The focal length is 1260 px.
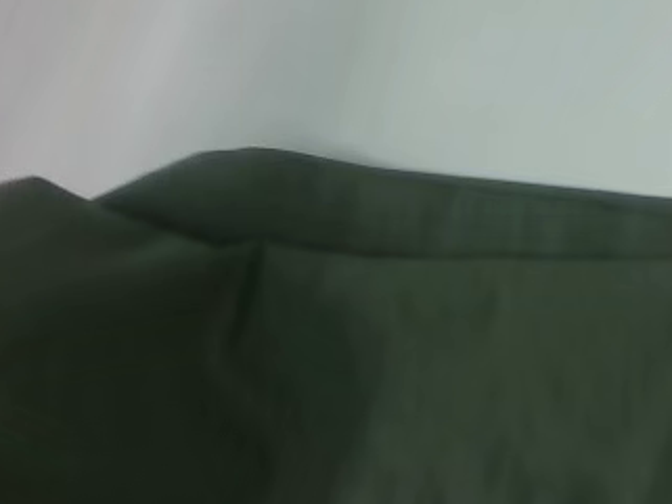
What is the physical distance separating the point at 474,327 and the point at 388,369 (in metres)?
0.038

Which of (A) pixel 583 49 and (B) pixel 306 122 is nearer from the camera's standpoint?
(A) pixel 583 49

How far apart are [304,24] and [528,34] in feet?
0.480

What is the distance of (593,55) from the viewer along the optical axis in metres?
0.404

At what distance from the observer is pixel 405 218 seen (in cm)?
44.9

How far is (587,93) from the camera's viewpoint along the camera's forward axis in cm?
40.0

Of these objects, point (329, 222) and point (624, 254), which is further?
point (329, 222)

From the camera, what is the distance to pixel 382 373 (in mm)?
421

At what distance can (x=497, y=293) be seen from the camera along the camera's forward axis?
0.395 meters

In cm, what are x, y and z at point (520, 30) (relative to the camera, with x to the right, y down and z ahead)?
(6.4, -7.8, 43.7)

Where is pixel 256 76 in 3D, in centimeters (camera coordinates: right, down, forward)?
(-3.5, -7.8, 57.2)

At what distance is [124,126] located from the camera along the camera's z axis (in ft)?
2.157

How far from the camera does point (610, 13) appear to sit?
15.94 inches

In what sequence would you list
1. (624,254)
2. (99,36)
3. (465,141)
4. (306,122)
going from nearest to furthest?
(624,254)
(465,141)
(306,122)
(99,36)

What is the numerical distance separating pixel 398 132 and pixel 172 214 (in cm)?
10.7

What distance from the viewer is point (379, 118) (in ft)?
1.586

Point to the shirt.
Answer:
[595,467]

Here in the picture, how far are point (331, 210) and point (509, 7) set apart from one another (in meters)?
0.100
